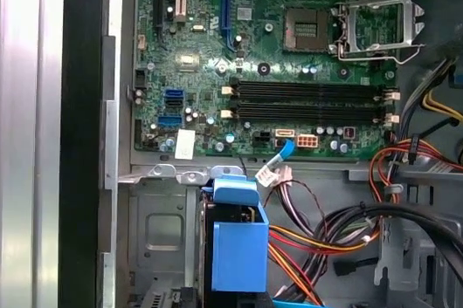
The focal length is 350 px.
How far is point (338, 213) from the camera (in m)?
0.295
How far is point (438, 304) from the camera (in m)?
0.321
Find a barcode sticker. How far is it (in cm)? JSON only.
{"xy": [186, 135], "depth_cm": 26.5}
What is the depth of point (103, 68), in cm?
16.8
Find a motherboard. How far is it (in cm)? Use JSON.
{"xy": [244, 63], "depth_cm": 32.0}
